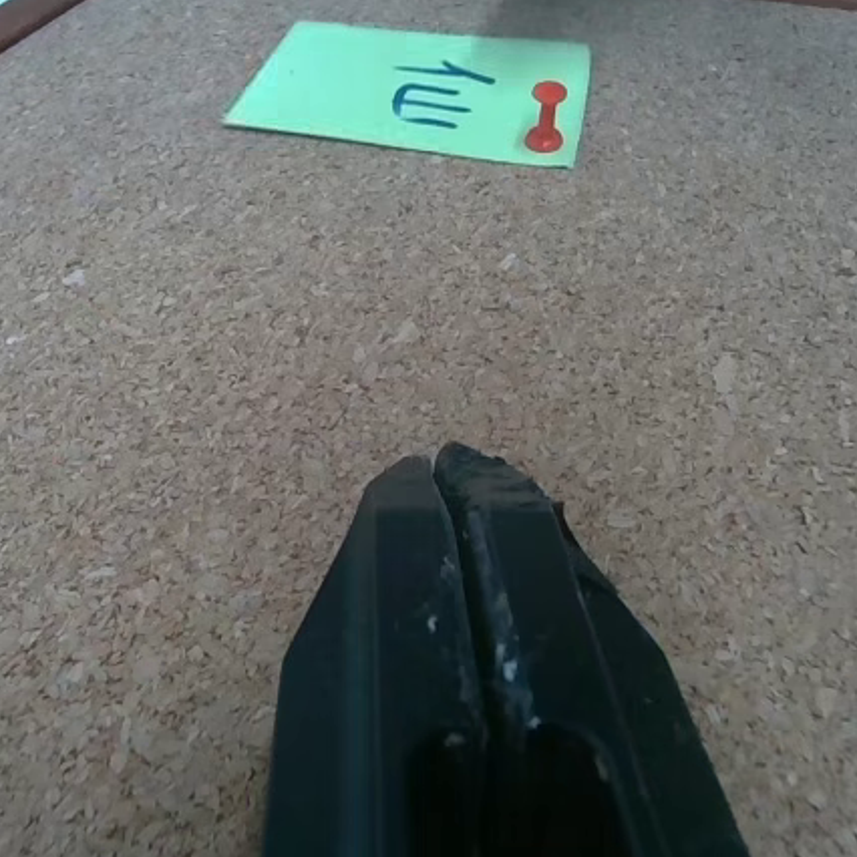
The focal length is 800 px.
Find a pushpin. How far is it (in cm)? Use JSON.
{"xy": [546, 117], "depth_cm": 15.8}
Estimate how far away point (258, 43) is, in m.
0.200
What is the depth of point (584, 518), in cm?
10.3
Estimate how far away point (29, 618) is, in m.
0.097
